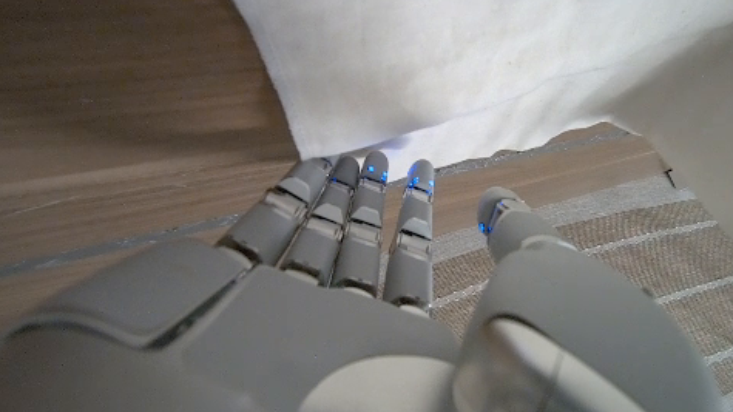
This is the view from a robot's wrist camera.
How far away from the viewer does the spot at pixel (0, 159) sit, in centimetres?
12.6cm
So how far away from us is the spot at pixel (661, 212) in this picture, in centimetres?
63.5cm
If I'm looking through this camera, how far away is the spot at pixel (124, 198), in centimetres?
16.4cm
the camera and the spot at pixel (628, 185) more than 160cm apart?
no
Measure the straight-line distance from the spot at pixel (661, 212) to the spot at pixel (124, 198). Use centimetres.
84.5cm
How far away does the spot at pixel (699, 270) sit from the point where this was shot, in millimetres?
597mm
